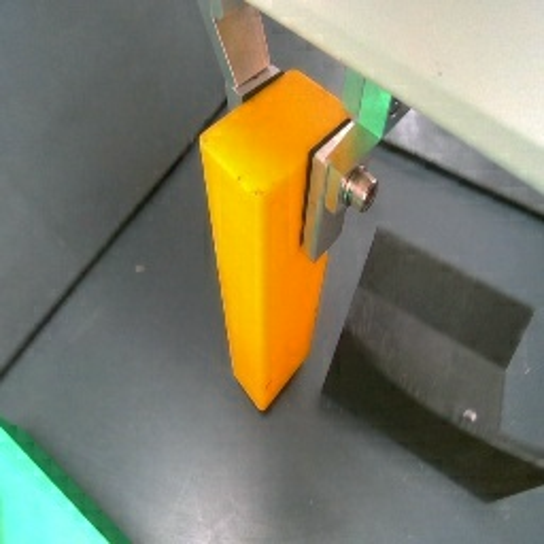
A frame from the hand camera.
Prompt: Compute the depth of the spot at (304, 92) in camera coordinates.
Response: approx. 13.6 centimeters

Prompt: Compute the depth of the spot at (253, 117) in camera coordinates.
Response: approx. 12.7 centimeters

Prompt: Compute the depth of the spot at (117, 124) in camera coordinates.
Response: approx. 30.5 centimeters

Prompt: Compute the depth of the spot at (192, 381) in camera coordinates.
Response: approx. 25.0 centimeters

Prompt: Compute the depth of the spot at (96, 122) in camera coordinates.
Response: approx. 29.1 centimeters

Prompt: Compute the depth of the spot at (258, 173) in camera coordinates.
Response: approx. 11.2 centimeters

